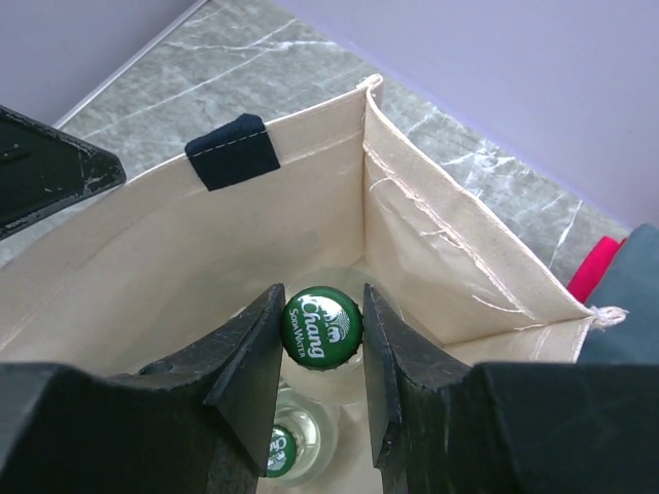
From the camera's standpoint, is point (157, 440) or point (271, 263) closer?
point (157, 440)

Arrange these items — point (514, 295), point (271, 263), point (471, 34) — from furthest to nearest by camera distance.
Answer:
point (471, 34) → point (271, 263) → point (514, 295)

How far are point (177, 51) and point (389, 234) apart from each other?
439 mm

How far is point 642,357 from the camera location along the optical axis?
12.86 inches

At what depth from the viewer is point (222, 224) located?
0.227 meters

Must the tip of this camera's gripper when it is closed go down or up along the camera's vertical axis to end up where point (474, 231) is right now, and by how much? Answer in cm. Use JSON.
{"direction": "up", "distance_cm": 2.4}

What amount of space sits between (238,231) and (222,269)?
0.042 m

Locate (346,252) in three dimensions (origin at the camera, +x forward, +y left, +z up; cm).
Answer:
(36.2, -0.8, -0.7)

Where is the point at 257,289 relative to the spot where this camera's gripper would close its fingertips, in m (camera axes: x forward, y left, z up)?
(0.169, 0.057, -0.017)

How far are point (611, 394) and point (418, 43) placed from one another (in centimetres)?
46.9

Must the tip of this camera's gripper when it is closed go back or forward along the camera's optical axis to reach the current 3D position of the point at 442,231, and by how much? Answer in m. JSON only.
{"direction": "forward", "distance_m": 0.040}

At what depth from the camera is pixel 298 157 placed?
0.660 feet

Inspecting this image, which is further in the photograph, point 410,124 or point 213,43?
point 213,43

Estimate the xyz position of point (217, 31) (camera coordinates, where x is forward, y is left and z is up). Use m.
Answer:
(0.532, 0.158, 0.283)

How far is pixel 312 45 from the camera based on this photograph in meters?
0.517

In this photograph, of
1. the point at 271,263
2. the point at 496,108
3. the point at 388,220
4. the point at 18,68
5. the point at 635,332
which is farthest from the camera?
the point at 18,68

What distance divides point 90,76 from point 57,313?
1.523 ft

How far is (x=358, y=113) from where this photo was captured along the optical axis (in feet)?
0.632

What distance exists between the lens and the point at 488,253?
0.567 feet

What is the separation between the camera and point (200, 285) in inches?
10.43

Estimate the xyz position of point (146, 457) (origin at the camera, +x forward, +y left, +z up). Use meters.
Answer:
(0.030, 0.014, -0.016)

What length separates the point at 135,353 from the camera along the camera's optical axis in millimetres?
252

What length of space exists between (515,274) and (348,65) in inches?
16.46

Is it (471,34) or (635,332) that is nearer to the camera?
(635,332)

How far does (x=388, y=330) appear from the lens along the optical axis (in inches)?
3.99

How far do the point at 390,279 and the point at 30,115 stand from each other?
49.8 cm

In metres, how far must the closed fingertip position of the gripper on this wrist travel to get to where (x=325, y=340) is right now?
0.056
